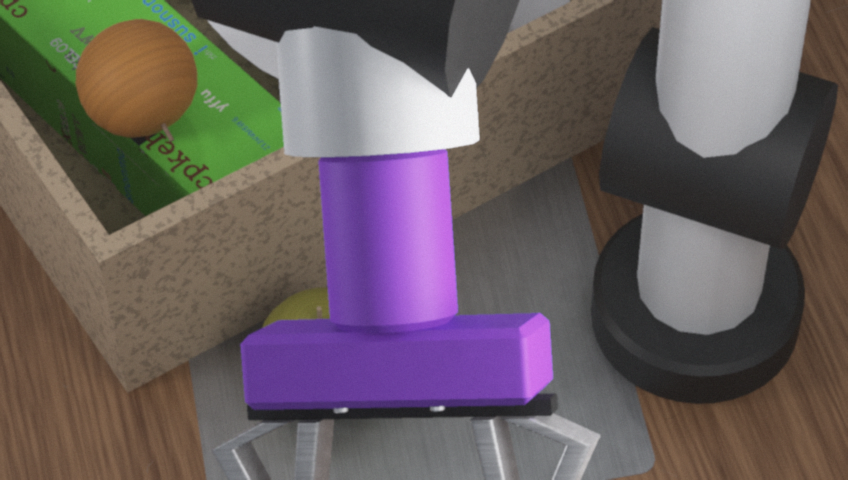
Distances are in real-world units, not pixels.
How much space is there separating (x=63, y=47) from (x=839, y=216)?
44.1cm

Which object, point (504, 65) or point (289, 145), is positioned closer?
point (289, 145)

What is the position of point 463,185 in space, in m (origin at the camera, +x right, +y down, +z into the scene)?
(0.022, -0.030, 1.326)

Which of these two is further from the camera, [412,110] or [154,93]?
[154,93]

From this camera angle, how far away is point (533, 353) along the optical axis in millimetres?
800

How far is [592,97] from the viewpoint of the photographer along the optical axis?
133.7 cm

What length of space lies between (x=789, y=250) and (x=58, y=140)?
1.380 feet

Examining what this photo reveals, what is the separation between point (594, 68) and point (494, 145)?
6.9 cm

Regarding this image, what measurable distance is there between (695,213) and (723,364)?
4.63 inches

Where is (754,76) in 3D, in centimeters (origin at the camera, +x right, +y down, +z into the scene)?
(14.9, -7.4, 108.4)

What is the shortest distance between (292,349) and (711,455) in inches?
19.18

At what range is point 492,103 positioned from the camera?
1284 millimetres

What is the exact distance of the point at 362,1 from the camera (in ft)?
2.52

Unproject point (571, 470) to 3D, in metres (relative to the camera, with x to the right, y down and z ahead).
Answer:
(0.049, 0.077, 0.802)

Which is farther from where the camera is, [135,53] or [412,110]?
[135,53]

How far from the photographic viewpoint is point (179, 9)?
1.44 metres

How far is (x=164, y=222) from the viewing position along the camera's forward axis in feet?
3.93

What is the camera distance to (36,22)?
133.7 cm

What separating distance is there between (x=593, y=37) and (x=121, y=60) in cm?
25.4

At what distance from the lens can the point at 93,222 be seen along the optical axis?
1199mm

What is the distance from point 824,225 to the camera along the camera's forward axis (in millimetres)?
1339
